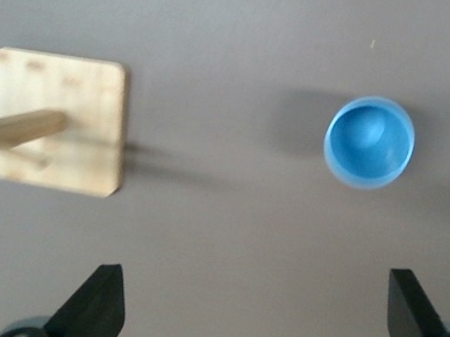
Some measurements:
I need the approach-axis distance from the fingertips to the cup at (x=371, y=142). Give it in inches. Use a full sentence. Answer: Only counting the approach direction, the cup at (x=371, y=142) is forward of the fingertip plane by 13.6in.
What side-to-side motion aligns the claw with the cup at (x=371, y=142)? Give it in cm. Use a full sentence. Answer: The lateral shift required before the jaws line up with the cup at (x=371, y=142) is 10.7cm right.
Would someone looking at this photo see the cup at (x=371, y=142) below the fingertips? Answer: No.
